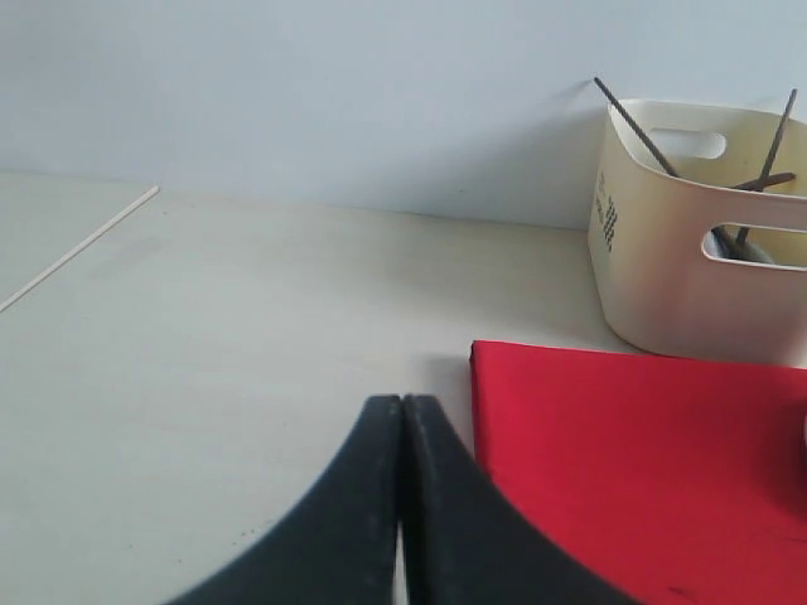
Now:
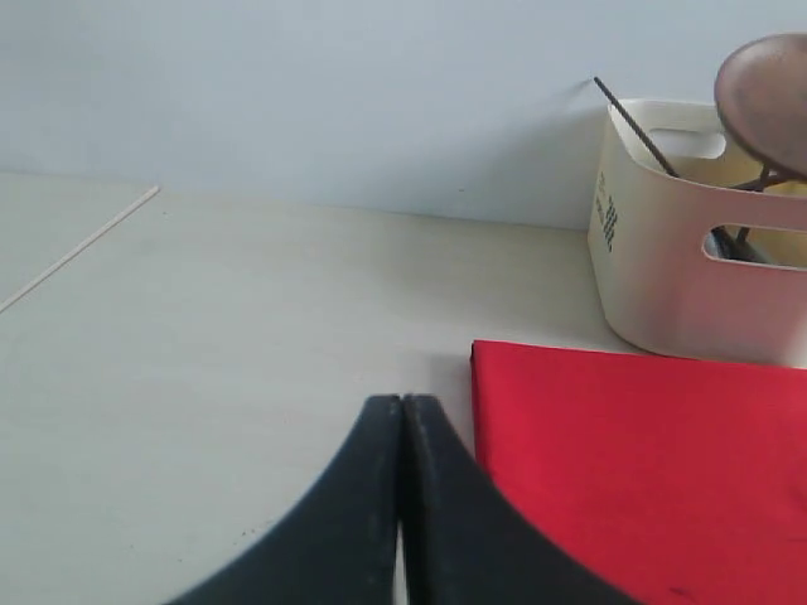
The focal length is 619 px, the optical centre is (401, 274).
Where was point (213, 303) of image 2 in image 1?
[213, 303]
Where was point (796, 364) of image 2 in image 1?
[795, 364]
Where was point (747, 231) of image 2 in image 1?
[746, 231]
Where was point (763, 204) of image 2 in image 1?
[763, 204]
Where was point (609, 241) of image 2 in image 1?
[609, 241]
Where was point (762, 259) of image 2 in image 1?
[762, 258]
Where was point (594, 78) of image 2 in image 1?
[594, 79]
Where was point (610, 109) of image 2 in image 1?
[610, 109]
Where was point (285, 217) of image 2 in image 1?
[285, 217]
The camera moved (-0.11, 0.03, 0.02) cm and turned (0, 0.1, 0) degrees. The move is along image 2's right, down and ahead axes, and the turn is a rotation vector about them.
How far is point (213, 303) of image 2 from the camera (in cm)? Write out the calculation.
In image 1: (213, 303)
Lens distortion: small
With the camera's turn undone = (213, 303) rotated by (0, -0.1, 0) degrees = (212, 303)
Shift in x = 212 - 213 = -1 px, too small to triangulate
Depth ~ 50.8 cm
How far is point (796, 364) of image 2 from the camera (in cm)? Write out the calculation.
In image 1: (795, 364)
Lens distortion: small
With the camera's turn undone = (795, 364) rotated by (0, -0.1, 0) degrees = (793, 364)
Shift in x = 793 - 796 = -3 px, too small to triangulate
Depth ~ 45.8 cm
